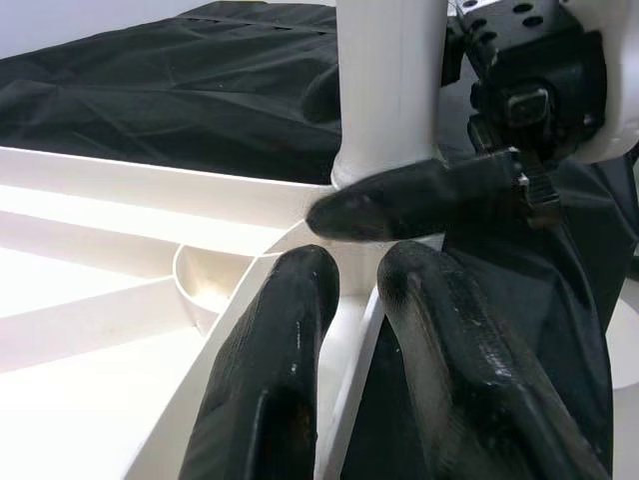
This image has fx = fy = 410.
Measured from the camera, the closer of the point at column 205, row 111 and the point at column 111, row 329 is the point at column 111, row 329.
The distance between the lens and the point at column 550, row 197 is 12.8 cm.
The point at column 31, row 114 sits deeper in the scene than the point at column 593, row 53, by 23.6 cm.
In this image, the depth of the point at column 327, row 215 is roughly 15.0 cm.
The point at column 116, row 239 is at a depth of 22.5 cm.
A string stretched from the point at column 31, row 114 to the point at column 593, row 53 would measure 42.5 cm.
